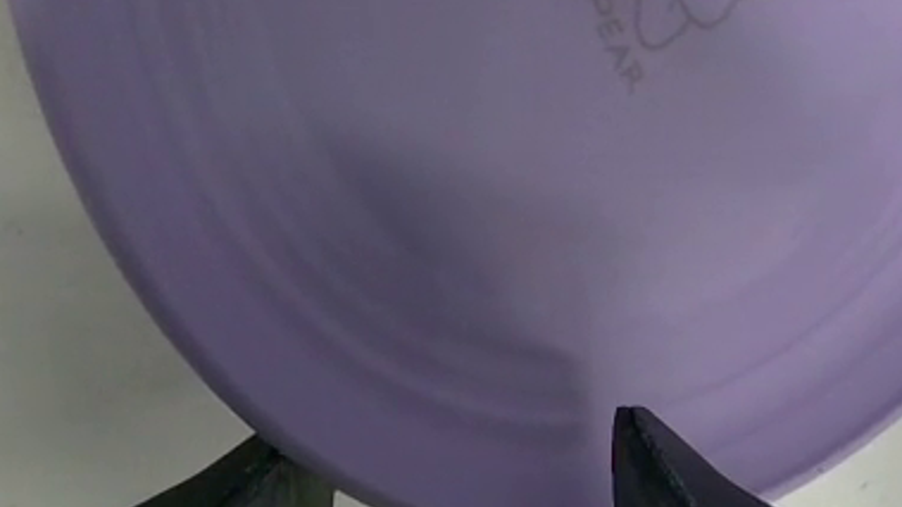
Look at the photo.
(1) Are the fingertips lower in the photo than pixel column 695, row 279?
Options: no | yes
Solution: yes
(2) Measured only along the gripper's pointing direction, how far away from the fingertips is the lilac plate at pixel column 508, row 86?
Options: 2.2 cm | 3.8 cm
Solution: 3.8 cm
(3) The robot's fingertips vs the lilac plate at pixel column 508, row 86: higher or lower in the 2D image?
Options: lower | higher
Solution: lower
